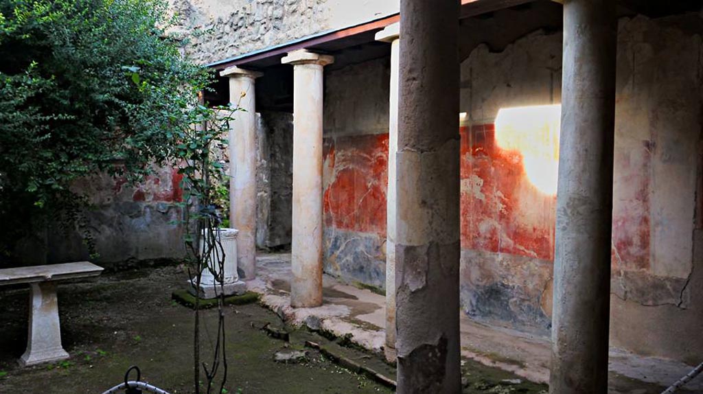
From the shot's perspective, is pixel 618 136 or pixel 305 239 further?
pixel 305 239

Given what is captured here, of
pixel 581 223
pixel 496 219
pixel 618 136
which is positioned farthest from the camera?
pixel 496 219

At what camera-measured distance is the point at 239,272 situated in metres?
8.59

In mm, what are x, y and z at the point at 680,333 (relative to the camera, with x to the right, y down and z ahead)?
(2966, 1231, 5027)

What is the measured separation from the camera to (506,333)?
6.23 metres

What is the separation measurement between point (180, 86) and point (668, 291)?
23.9ft

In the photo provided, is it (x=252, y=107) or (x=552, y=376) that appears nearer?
(x=552, y=376)

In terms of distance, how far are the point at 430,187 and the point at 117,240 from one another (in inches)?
352

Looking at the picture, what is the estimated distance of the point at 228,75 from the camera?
8344mm

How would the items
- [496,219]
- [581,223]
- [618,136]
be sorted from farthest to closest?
[496,219], [618,136], [581,223]

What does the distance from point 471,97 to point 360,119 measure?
7.38ft

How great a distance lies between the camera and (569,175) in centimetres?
371

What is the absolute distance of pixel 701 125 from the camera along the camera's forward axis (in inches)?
193

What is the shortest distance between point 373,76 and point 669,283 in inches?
193

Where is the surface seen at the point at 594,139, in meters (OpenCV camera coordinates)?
(1.59, -0.38, 3.66)

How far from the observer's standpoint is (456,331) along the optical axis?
2617 mm

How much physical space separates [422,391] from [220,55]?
23.1 ft

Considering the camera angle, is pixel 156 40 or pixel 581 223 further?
pixel 156 40

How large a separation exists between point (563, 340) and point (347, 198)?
5445 millimetres

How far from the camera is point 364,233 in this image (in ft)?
28.0

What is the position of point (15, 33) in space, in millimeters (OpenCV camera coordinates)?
(-3796, -1842, 6289)

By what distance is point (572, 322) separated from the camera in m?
3.68

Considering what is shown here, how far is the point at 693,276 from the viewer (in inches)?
195
